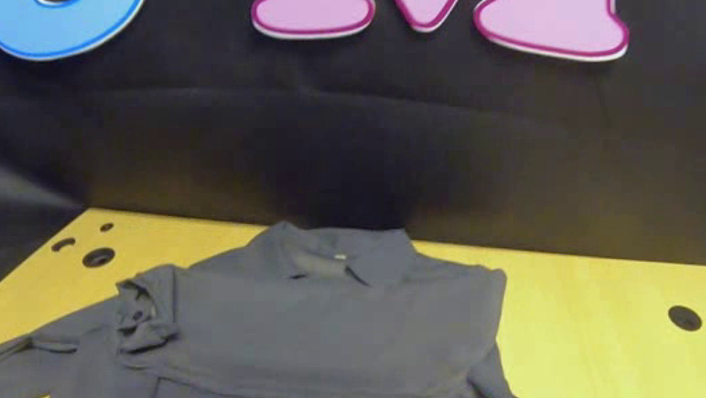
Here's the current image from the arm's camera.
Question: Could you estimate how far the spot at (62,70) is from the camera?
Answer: It's roughly 475 millimeters from the lens.

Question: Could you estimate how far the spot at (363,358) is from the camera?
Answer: It's roughly 400 millimeters from the lens.

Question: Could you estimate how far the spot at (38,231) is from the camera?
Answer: It's roughly 712 millimeters from the lens.

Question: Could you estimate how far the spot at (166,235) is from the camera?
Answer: It's roughly 630 millimeters from the lens.

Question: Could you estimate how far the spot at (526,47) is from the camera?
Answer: It's roughly 374 millimeters from the lens.

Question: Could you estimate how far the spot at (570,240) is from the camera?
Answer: It's roughly 558 millimeters from the lens.

